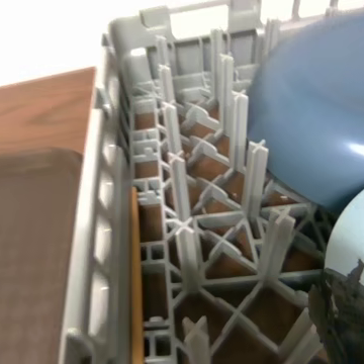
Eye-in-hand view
Q1. If the hand keeps moving straight where it points, how far until the fingertips are level with the wooden stick @ <134, 273> in centimetres?
A1. 11.8

